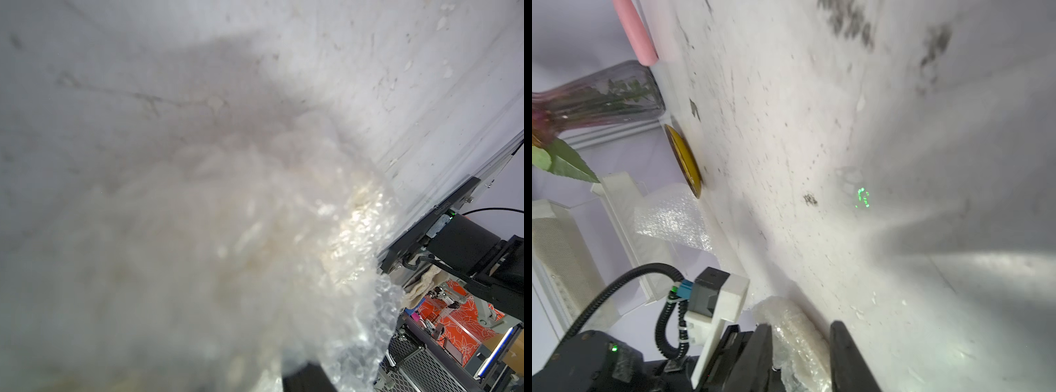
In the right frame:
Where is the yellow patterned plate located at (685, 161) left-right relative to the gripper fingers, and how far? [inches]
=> Left by 8.4 inches
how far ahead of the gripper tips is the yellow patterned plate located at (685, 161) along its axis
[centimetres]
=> 36.1 centimetres
